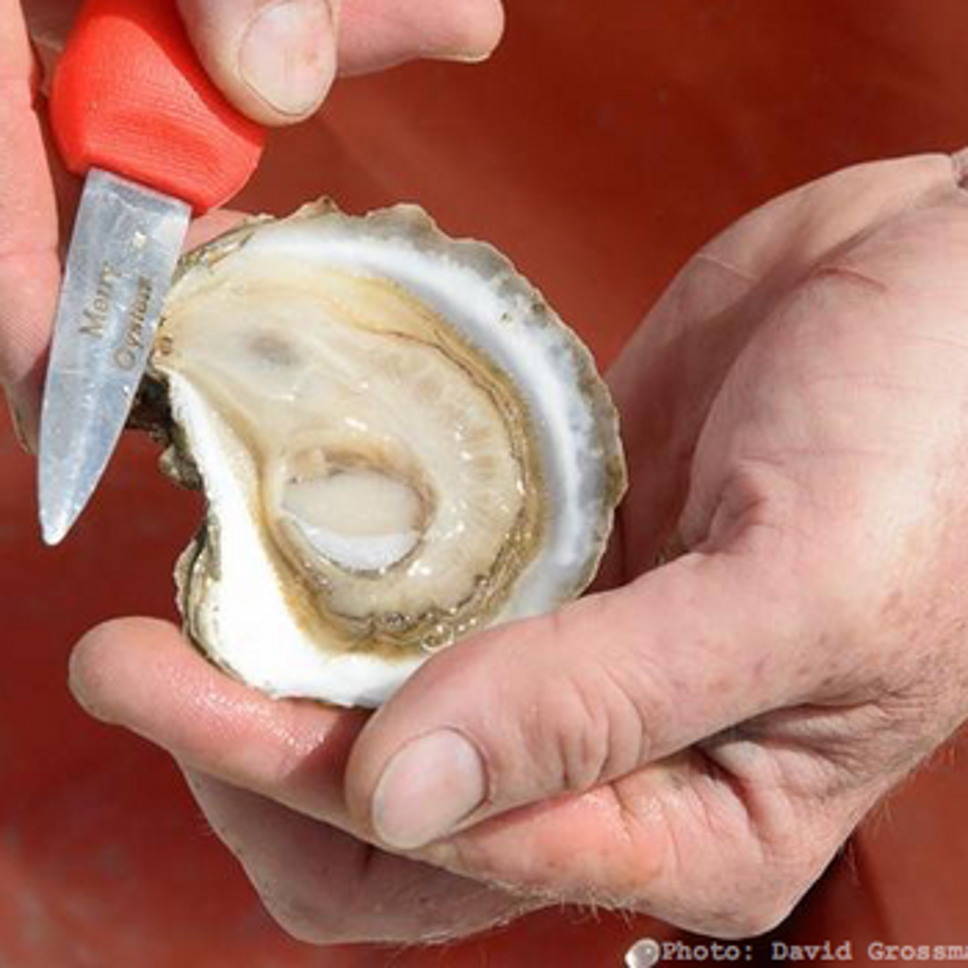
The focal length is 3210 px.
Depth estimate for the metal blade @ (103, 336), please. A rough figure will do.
418mm.
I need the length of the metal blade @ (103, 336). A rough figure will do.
48mm.
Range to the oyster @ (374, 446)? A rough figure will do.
452mm.
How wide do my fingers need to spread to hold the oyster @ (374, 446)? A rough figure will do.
61mm.
